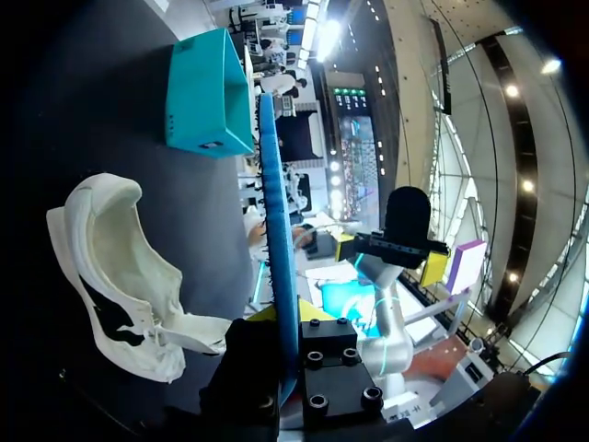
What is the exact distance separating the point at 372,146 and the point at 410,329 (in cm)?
581.4

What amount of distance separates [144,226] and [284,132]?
6.471 meters

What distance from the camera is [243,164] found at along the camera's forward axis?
97.16 inches

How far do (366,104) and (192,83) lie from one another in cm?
729.7

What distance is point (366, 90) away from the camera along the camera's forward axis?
544.6 centimetres

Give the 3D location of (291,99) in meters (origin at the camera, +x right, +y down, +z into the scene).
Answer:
(-0.045, -3.932, 5.183)

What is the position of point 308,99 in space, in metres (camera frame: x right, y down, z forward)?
(0.547, -4.285, 5.631)

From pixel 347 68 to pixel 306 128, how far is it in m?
2.962

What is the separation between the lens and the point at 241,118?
63.2cm

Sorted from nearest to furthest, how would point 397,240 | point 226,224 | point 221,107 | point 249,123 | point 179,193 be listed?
point 397,240 < point 221,107 < point 179,193 < point 249,123 < point 226,224

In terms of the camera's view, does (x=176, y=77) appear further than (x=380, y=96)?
No

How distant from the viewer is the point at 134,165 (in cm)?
22.8

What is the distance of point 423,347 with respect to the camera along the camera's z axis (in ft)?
6.440

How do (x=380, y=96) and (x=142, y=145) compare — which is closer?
(x=142, y=145)

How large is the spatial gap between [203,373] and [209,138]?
535 millimetres

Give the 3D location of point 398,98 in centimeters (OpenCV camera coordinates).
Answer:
(318.9, -380.4, 428.3)

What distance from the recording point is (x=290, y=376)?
0.066 metres

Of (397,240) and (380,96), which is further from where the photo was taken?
(380,96)

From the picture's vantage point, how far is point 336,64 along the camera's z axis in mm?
5060

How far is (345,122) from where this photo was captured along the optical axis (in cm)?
585.4

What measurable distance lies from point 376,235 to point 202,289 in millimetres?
427

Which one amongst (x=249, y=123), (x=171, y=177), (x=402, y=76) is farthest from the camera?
(x=402, y=76)

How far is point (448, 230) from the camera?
418.5 cm
